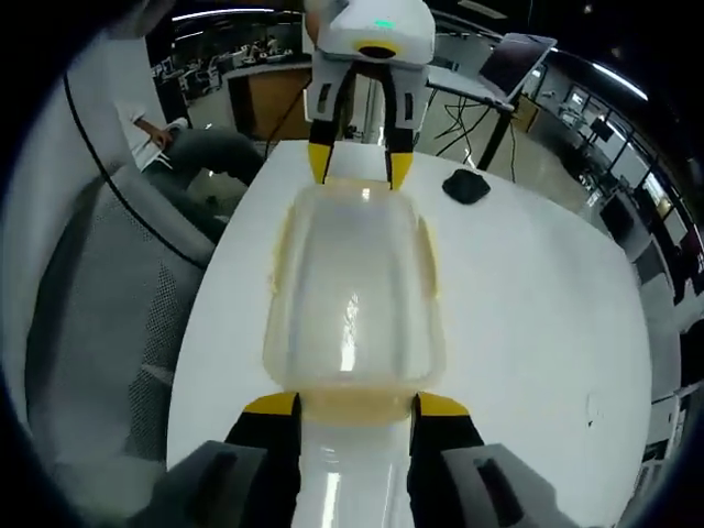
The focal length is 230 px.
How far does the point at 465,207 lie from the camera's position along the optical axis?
1.096ft

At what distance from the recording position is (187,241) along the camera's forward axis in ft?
0.78

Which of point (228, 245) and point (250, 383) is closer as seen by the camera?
point (250, 383)

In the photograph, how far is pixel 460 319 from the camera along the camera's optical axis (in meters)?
0.24

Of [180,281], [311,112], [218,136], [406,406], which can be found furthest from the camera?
[218,136]

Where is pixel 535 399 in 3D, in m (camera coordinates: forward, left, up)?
(0.197, -0.229, -0.150)

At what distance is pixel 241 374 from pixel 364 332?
0.13m

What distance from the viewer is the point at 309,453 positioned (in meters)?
0.17

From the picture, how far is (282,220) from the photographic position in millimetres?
292

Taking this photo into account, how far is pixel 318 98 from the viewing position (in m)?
0.15

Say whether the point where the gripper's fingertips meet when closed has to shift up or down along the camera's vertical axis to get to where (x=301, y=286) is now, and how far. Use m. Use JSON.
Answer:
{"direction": "up", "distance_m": 0.050}

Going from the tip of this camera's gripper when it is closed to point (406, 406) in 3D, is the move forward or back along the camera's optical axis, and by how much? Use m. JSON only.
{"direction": "back", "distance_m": 0.019}

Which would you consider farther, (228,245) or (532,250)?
(532,250)

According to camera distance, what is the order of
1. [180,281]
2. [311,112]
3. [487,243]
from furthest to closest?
[487,243]
[180,281]
[311,112]

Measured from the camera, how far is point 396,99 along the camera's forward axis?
143 mm

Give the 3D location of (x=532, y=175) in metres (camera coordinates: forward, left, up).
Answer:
(1.804, -1.994, 1.173)

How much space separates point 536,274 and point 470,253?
133 millimetres

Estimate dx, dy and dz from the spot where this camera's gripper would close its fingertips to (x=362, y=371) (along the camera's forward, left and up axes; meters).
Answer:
(0.045, 0.004, -0.016)

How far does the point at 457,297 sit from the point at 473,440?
0.22m

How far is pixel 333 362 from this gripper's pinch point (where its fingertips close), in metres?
0.05

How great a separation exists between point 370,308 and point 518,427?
236 millimetres

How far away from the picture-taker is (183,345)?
20.4cm

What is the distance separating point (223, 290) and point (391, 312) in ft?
0.62

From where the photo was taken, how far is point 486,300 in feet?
0.84

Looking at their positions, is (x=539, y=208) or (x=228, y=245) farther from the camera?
(x=539, y=208)

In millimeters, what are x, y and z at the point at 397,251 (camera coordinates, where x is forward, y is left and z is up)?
(226, -44, 29)

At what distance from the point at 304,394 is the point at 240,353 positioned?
13.6cm
